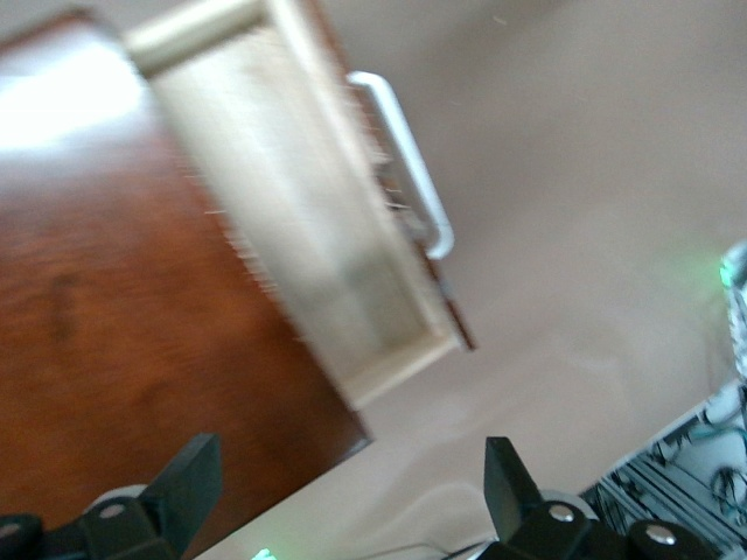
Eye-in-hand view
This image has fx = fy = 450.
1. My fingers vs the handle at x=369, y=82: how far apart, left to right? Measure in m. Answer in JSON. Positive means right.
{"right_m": 0.004}
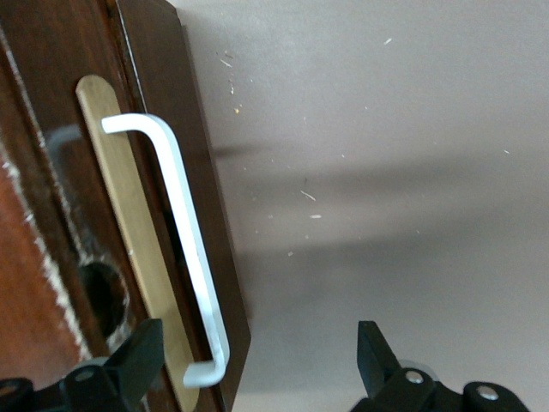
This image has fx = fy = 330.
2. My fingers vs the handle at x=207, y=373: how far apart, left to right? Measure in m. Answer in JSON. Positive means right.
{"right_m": -0.033}
